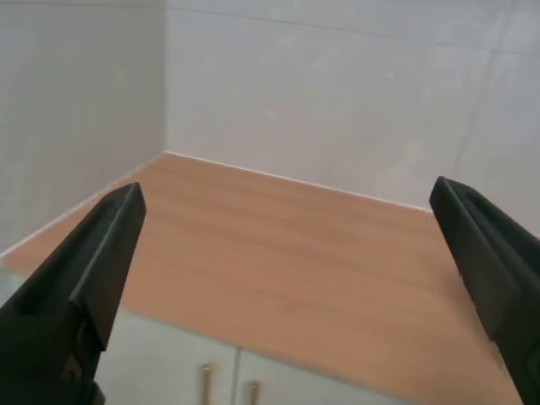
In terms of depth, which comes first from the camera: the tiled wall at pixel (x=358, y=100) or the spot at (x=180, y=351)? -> The spot at (x=180, y=351)
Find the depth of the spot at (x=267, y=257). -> 76.7 centimetres
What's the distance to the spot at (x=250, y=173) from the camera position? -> 111.5 centimetres
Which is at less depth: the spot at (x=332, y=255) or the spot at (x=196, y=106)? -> The spot at (x=332, y=255)
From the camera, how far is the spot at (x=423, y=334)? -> 63.8 centimetres
